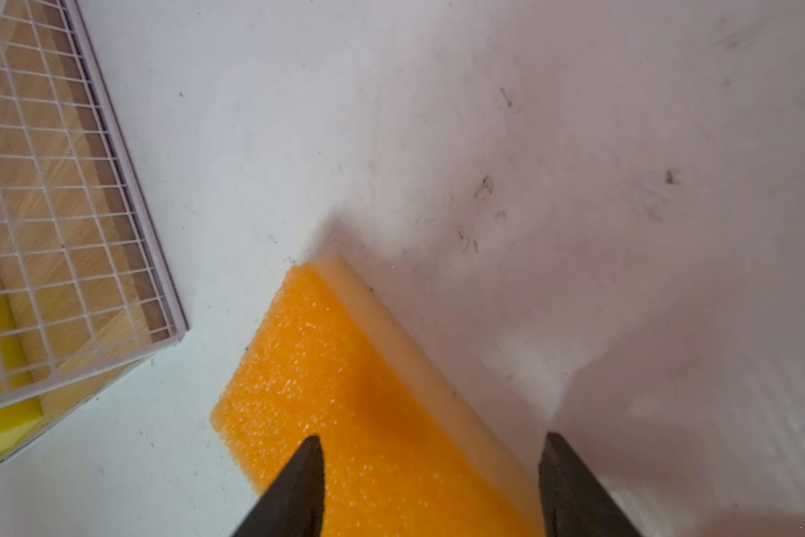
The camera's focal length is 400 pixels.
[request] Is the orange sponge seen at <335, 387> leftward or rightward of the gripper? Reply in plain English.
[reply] The side of the gripper that the orange sponge seen at <335, 387> is on is the left.
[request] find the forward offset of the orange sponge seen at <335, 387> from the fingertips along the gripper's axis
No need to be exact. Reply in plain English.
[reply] In the gripper's forward direction, the gap from the tips to the orange sponge seen at <335, 387> measures 17 mm.
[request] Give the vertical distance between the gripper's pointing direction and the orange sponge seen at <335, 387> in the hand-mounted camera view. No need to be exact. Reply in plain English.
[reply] Aligning the fingers with the orange sponge seen at <335, 387>, as seen in the wrist camera, takes a vertical move of 4 mm up.
